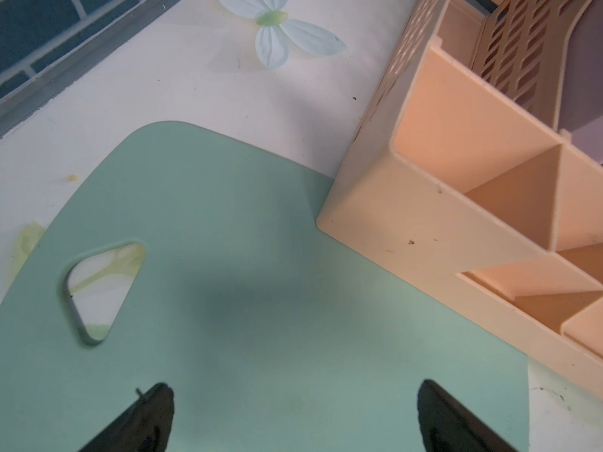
Query: Distance of the point at column 304, row 269 from the lens?
A: 33.9 centimetres B: 17.5 centimetres
Result: B
Query: For this image, is the cutting board at column 253, row 254 less than 30 centimetres away from the camera?
A: No B: Yes
Result: B
Query: distance from camera to the organizer at column 429, row 215?
A: 6.3 centimetres B: 11.4 centimetres
Result: B
Query: how far away is the point at column 315, row 189 from the camera in this shot
A: 19.6 centimetres B: 10.3 centimetres
Result: A
Query: Distance of the point at column 19, row 75 relative to the cutting board at column 253, row 254?
A: 11.3 centimetres B: 36.5 centimetres C: 65.8 centimetres D: 20.3 centimetres
Result: D
Query: I'd like to know how much farther the point at column 326, row 92 is than the point at column 257, row 402 from where the camera is.
A: 8.5 centimetres B: 16.4 centimetres
Result: A
Query: Could you estimate how far the point at column 23, row 148 is from the camera?
A: 23.8 centimetres B: 7.1 centimetres C: 15.9 centimetres D: 10.6 centimetres
Result: C
